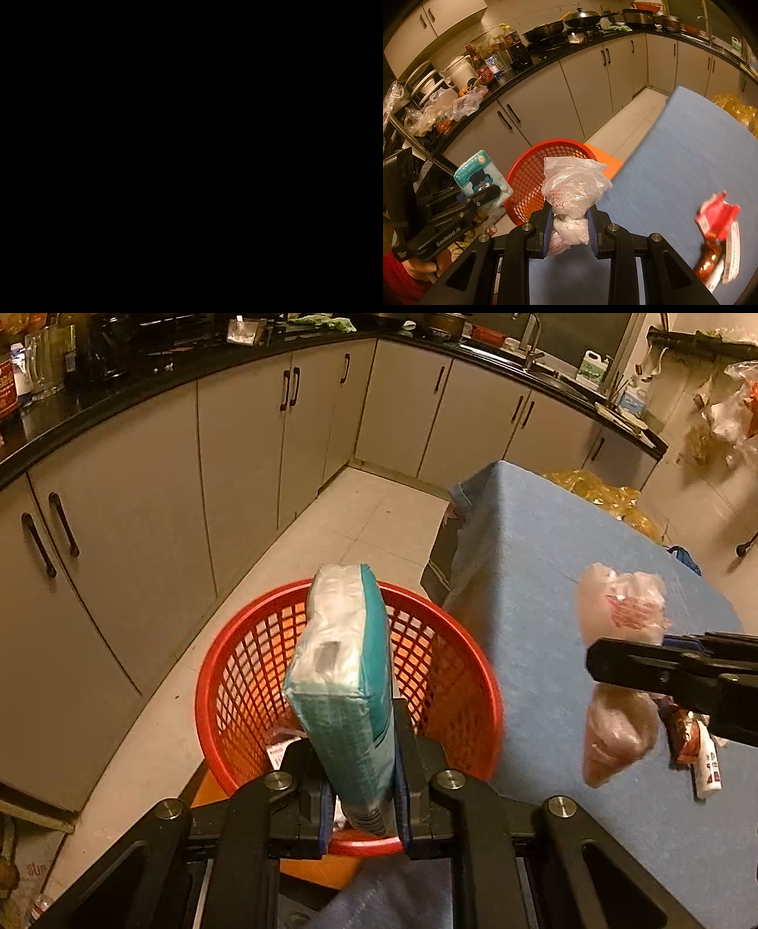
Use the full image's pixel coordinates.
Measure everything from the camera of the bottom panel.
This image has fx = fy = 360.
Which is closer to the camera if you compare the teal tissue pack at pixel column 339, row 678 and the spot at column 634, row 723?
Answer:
the teal tissue pack at pixel column 339, row 678
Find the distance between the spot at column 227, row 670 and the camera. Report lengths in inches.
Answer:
about 9.1 in
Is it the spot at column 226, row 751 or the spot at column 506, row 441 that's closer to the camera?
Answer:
the spot at column 226, row 751
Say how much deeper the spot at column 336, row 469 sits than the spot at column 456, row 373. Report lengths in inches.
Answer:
about 11.9 in
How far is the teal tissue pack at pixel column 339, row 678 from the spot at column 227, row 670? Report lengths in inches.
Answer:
about 7.5 in
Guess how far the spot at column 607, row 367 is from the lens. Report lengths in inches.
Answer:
about 51.4 in
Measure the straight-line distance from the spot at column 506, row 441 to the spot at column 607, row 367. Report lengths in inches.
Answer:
about 35.2 in
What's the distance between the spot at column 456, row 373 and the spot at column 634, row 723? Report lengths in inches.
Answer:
about 63.0 in
